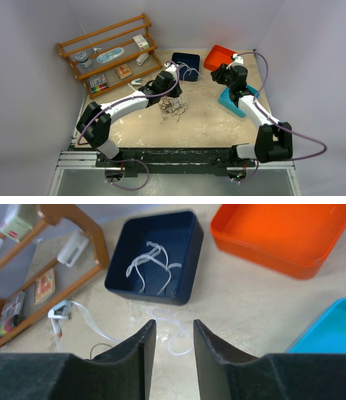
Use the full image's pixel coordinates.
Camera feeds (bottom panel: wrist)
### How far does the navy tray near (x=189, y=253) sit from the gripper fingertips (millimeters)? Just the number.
214

